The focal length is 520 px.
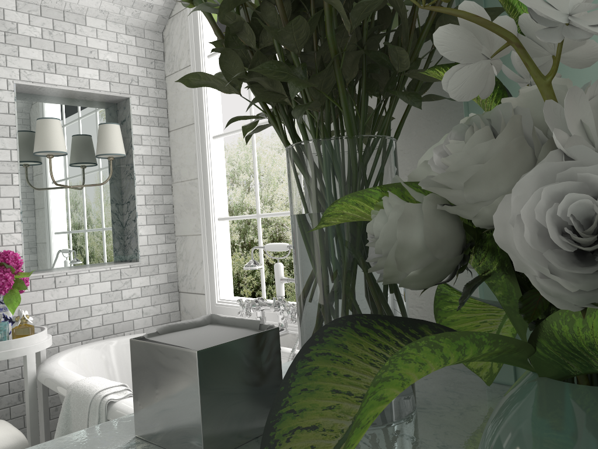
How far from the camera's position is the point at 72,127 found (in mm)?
3336

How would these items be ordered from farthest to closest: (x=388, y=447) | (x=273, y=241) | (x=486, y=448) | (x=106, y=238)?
(x=273, y=241) → (x=106, y=238) → (x=388, y=447) → (x=486, y=448)

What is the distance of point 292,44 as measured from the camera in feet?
1.65

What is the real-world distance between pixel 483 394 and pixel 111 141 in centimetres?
300

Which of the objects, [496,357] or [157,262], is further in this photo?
[157,262]

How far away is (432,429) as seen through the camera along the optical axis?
0.52 m

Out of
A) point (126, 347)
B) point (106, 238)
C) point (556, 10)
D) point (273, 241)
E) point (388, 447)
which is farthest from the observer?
point (273, 241)

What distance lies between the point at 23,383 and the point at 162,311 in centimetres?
90

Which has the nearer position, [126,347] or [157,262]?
[126,347]

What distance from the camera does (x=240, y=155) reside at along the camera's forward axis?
1125 cm

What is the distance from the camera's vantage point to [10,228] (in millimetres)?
2871

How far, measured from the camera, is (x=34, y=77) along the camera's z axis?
9.90ft

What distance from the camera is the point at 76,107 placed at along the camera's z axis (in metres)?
3.36

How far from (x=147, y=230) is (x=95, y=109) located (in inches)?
34.7

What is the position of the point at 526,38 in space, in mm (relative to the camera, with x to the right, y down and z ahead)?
(149, -107, 338)

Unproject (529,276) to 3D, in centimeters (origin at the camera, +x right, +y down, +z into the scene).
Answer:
(13, 4, 29)

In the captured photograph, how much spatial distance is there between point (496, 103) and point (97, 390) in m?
1.92

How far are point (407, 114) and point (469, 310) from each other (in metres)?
0.23

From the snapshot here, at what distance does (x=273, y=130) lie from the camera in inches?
412

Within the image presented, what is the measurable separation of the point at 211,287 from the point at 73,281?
0.82 meters

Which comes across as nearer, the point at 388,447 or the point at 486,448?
the point at 486,448

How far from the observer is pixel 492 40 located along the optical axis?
0.33 metres

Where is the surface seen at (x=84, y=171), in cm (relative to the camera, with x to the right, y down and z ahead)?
(-140, -20, 337)
